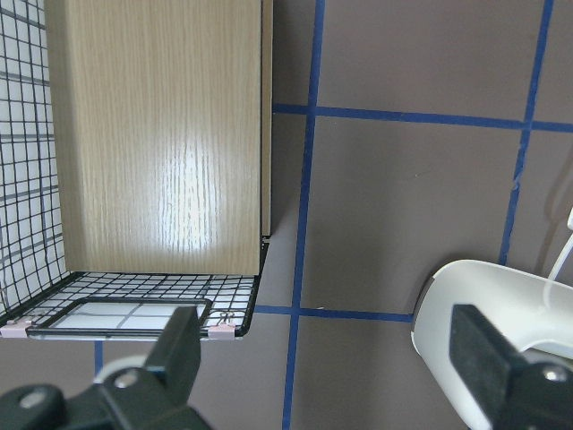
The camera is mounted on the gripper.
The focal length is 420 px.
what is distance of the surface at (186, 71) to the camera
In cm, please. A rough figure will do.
35 cm

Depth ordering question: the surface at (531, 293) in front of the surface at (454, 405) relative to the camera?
no

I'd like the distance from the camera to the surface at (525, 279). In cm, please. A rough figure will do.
48 cm

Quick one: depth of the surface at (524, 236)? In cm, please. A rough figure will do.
49 cm

